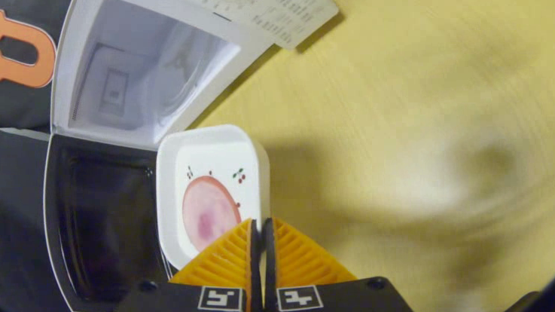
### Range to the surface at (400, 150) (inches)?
6.8 in

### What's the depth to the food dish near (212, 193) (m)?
0.200 m

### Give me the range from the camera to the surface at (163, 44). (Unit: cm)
41.6 cm

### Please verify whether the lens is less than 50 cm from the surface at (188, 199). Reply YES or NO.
YES

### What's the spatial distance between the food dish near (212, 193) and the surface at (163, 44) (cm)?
40.9 cm

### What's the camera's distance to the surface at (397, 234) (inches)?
6.5 in

